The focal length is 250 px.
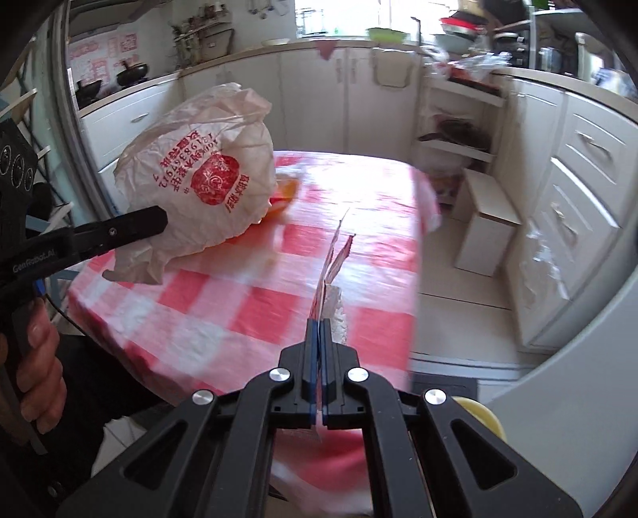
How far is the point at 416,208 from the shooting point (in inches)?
13.37

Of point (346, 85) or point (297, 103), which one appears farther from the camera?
point (297, 103)

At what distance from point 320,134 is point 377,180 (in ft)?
3.383

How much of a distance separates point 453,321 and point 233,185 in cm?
73.4

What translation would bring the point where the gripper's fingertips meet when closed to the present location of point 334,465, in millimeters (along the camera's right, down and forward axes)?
(9, 102, 0)

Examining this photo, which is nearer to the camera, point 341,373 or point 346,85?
point 341,373

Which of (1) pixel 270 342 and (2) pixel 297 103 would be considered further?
(2) pixel 297 103

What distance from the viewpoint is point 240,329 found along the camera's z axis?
212 mm

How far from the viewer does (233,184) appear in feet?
0.558

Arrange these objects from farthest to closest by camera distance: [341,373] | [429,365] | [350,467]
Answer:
[429,365] > [350,467] > [341,373]

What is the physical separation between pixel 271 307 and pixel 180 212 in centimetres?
12.4

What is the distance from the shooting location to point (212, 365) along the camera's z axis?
18.3 centimetres

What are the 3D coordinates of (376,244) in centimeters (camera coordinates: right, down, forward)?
(6.8, -2.7, 28.7)

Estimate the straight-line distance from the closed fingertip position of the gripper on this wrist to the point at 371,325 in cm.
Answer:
9.3

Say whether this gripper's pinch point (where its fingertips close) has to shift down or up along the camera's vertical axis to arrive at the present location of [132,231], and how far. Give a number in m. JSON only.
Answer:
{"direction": "up", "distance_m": 0.057}

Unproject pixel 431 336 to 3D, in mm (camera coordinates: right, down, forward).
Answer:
(326, 202, 644)

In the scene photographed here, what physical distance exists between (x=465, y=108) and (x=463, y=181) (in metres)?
0.425

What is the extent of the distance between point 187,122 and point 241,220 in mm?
91

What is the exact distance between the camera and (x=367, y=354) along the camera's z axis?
0.621 ft

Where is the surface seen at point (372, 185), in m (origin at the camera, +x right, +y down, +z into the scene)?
(0.089, -0.138, 0.390)

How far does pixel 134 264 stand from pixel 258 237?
0.191 metres

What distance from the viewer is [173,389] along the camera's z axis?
0.172m

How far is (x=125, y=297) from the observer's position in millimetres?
237

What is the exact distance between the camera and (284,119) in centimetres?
122.3

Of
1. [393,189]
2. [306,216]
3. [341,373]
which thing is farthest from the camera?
[393,189]

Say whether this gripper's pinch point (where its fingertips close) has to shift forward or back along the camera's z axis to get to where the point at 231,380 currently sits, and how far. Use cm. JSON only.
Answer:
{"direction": "forward", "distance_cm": 4.5}

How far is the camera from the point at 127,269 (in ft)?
0.403
